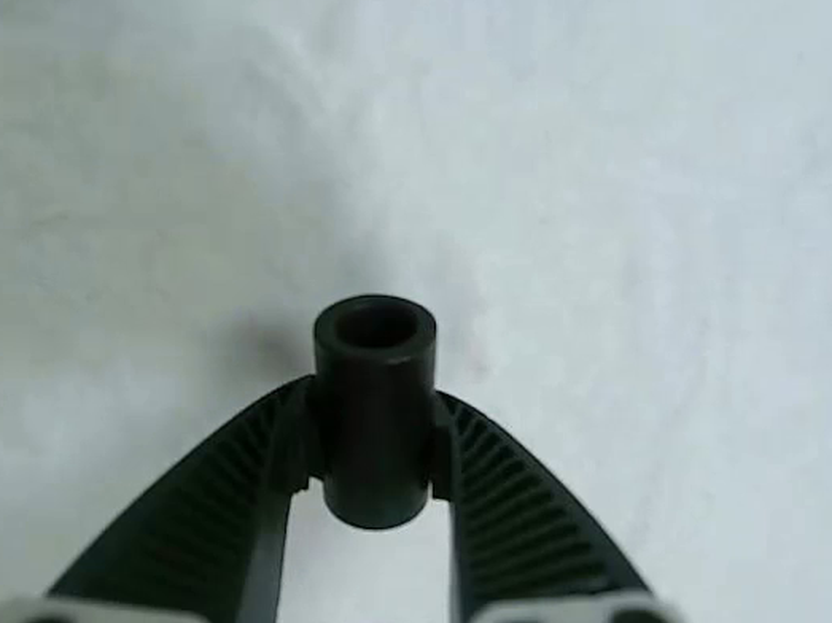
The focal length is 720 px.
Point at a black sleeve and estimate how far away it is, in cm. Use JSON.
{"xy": [377, 399], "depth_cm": 11.3}
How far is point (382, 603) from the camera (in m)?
0.150
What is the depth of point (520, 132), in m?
0.135
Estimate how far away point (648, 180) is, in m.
0.138
